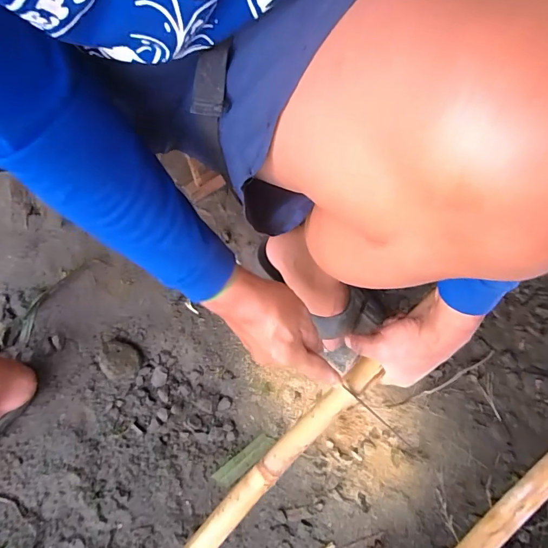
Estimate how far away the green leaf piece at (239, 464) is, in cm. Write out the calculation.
Edge pixels: (217, 484), (269, 436)
Actual span: about 10.4 cm
Span in the image = sqrt((269 - 217)^2 + (484 - 436)^2) = 71 px
Focal length: about 400 px
Distance from the camera = focal length * actual span / span in the image = 400 * 10.4 / 71 = 58.6 cm
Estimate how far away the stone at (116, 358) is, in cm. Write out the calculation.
Edge pixels: (96, 360), (141, 360)
Actual span: about 6.8 cm
Span in the image = 141 - 96 = 45 px
Distance from the camera = focal length * actual span / span in the image = 400 * 6.8 / 45 = 60.4 cm
